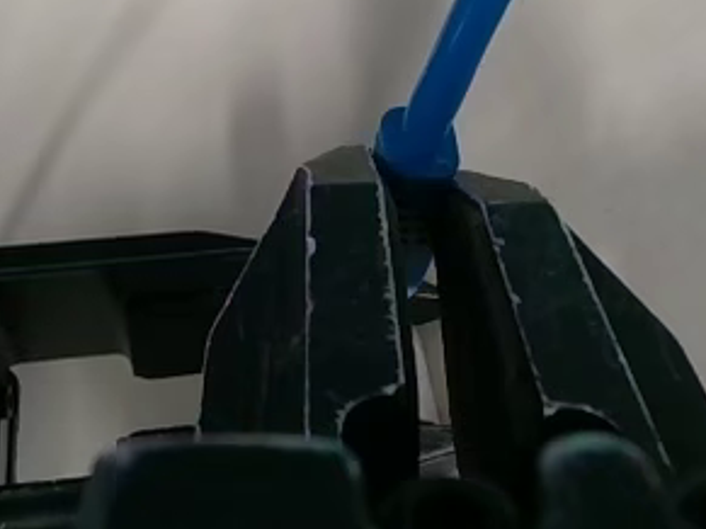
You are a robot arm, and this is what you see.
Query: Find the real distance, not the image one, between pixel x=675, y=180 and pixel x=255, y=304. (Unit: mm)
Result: ~77 millimeters
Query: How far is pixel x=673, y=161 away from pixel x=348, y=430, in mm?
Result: ~84 millimeters
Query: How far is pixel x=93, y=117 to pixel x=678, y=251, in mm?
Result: ~139 millimeters
